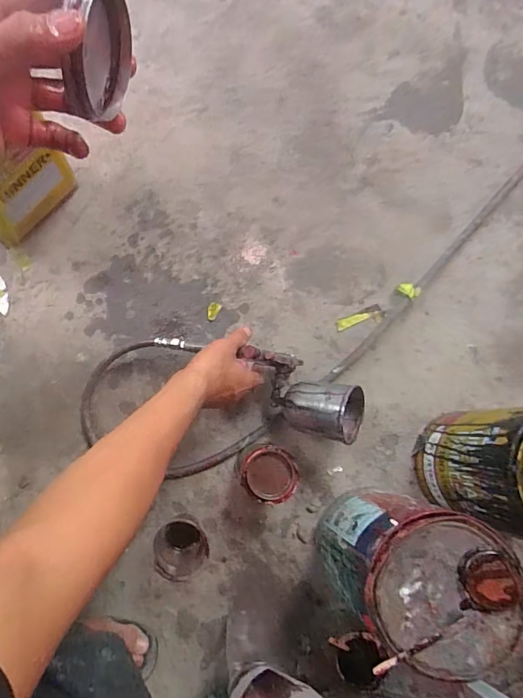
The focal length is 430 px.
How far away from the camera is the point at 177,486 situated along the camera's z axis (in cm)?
63.8

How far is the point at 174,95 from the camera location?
740 millimetres

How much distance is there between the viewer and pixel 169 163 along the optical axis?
0.720 meters

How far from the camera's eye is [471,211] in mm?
800

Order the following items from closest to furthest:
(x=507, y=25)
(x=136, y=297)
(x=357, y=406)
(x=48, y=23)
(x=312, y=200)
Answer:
(x=48, y=23) → (x=357, y=406) → (x=136, y=297) → (x=312, y=200) → (x=507, y=25)

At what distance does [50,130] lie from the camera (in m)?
0.306

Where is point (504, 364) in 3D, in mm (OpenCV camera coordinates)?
(371, 30, 754)

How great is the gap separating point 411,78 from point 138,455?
80.9cm

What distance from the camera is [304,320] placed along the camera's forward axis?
719 millimetres

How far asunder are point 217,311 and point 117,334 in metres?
0.166

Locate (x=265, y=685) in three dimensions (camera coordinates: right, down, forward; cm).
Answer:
(-0.1, 42.8, 53.3)

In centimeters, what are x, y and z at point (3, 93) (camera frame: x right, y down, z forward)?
(-17.4, -16.9, 27.0)

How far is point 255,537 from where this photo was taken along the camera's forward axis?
0.641 m

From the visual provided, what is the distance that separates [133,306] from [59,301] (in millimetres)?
122

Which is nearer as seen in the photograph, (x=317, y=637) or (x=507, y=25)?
(x=317, y=637)

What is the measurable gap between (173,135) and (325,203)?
282 millimetres

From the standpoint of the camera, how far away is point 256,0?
31.50 inches

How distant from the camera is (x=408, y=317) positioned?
2.440 feet

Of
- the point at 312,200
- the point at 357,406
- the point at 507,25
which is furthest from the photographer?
the point at 507,25

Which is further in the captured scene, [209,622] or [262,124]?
[262,124]

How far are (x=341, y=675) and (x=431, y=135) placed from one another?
85.0cm

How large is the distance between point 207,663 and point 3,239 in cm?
71.3
